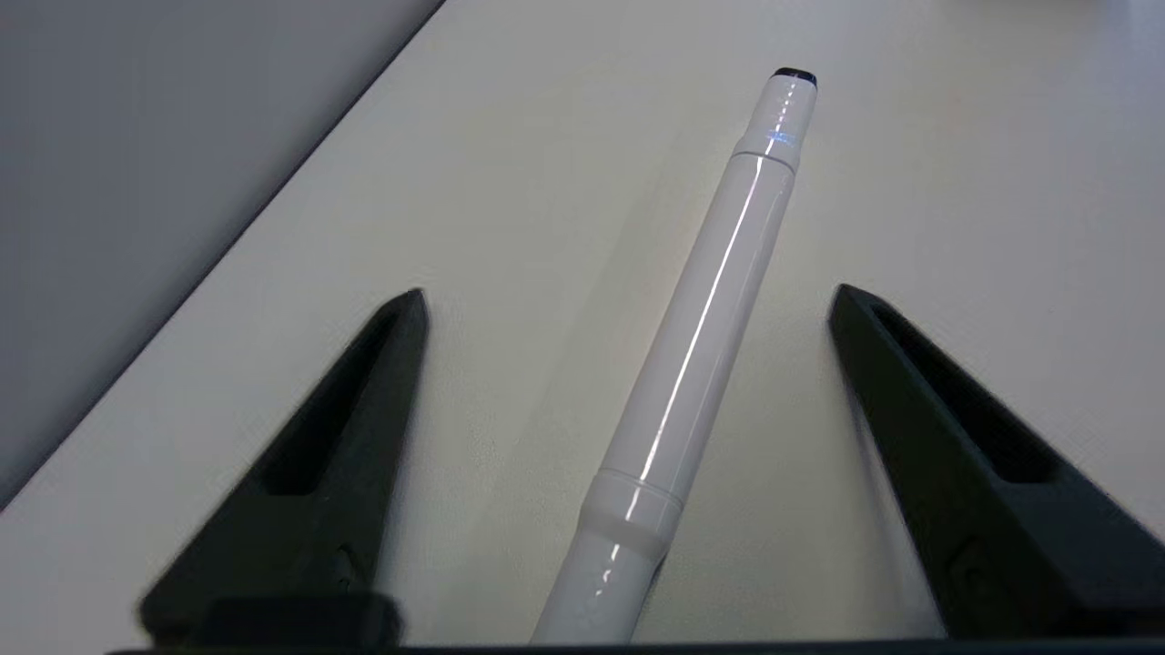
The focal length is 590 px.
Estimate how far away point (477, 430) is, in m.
0.125
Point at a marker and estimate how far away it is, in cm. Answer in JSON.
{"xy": [637, 494], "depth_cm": 11.3}
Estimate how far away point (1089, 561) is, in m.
0.063
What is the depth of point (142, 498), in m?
0.120
